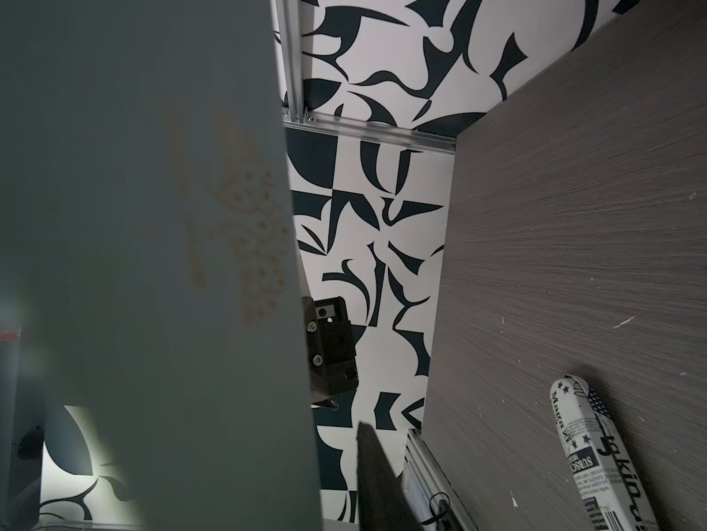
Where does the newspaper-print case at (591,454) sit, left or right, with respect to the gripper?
Right

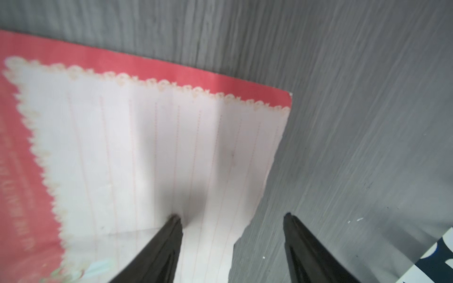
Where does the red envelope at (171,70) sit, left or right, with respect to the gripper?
Left

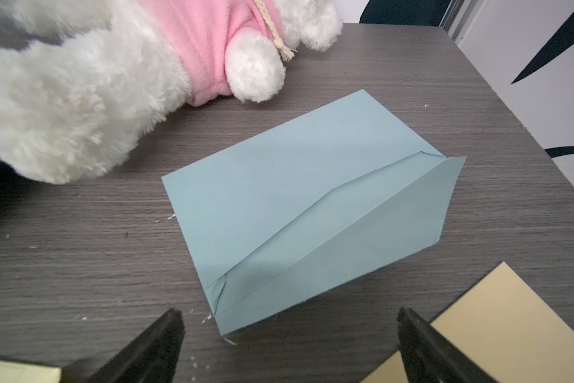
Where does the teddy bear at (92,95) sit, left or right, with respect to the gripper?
Left

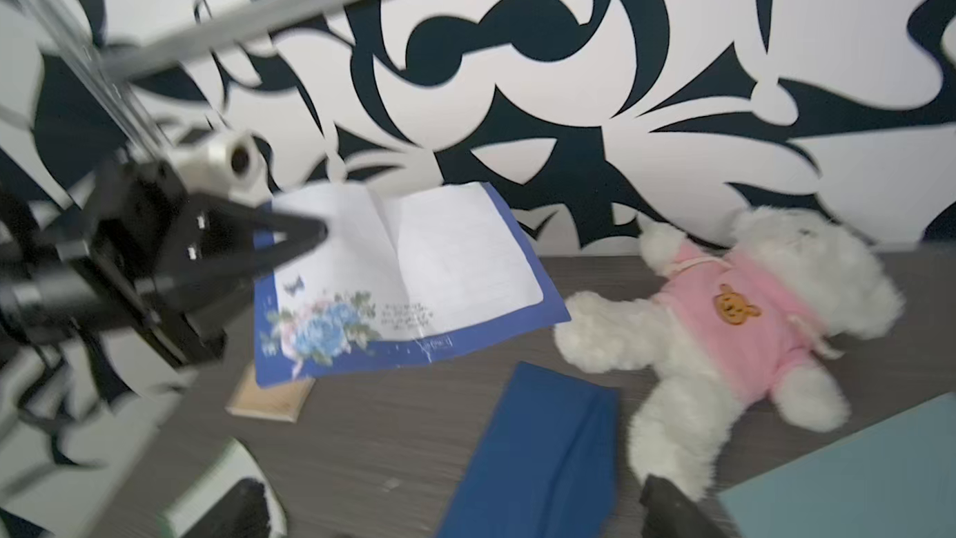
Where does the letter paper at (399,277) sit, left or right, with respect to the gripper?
Left

